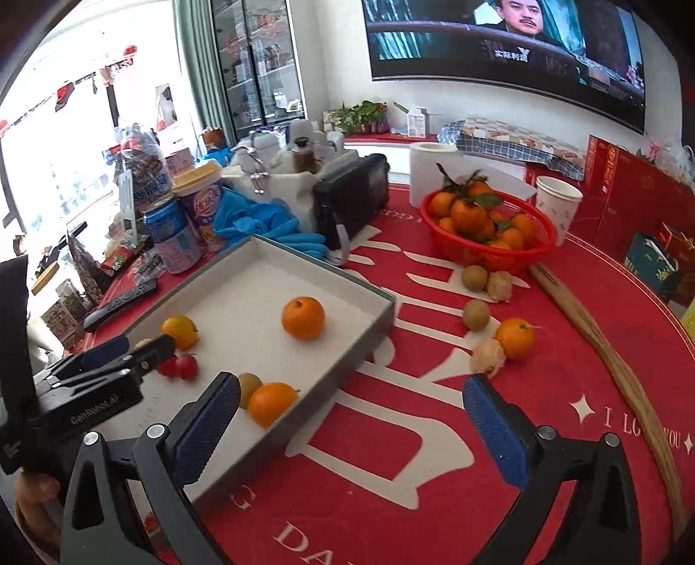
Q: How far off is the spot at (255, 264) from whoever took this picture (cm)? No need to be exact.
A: 32 centimetres
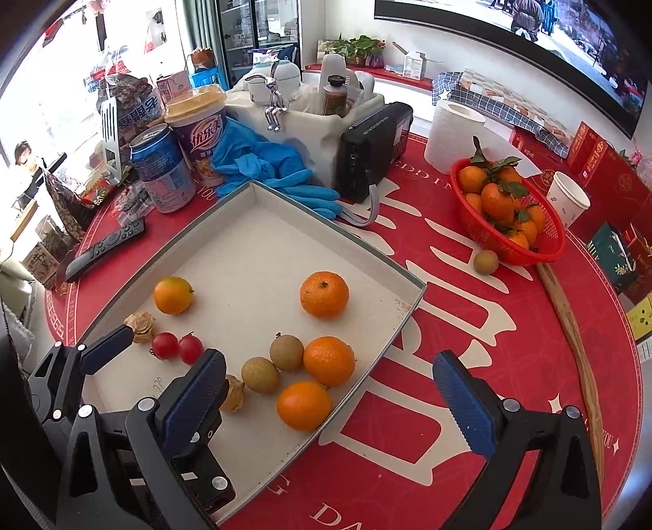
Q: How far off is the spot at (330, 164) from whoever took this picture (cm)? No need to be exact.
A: 25 centimetres
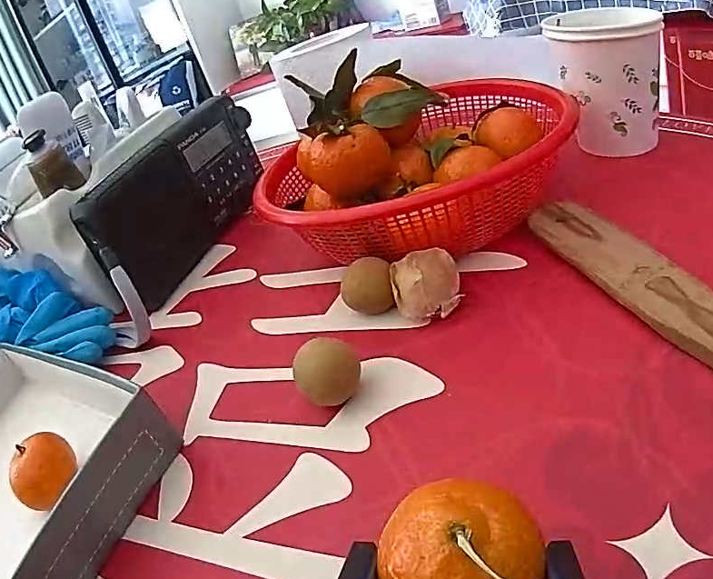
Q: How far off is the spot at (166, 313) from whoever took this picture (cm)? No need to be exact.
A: 34 centimetres
